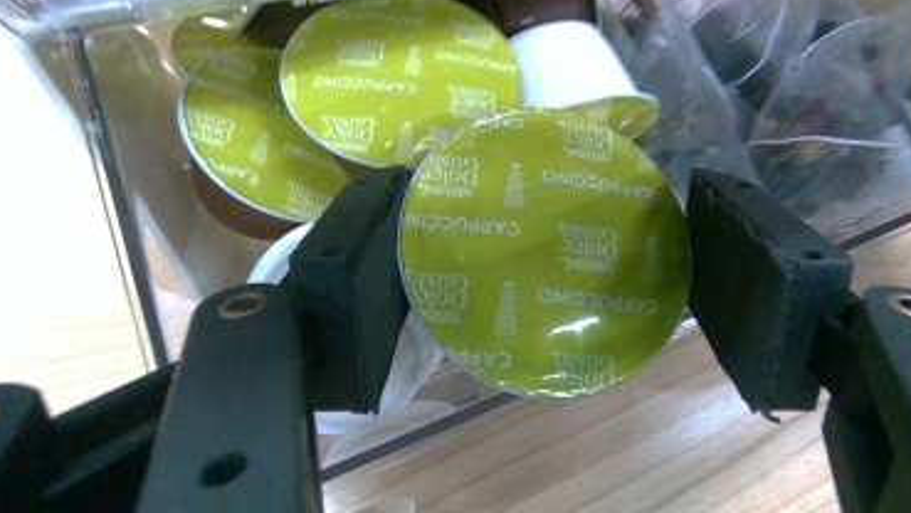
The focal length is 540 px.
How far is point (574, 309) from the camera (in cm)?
8.5
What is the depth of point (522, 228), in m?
0.087
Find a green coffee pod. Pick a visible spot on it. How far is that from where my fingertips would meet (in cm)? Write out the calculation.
Where the fingertips would meet: pixel (537, 194), depth: about 10.8 cm
Green coffee pod: pixel (546, 252), depth: about 8.7 cm
Forward = object depth - fingertip depth = 8.7 - 10.8 = -2.1 cm
Right of the fingertips: about 0.1 cm
Down from the fingertips: about 1.0 cm
Straight-line distance = sqrt(forward^2 + right^2 + down^2) = sqrt((-2.1)^2 + 0.1^2 + 1.0^2) = 2.3 cm
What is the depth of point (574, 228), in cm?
8.9
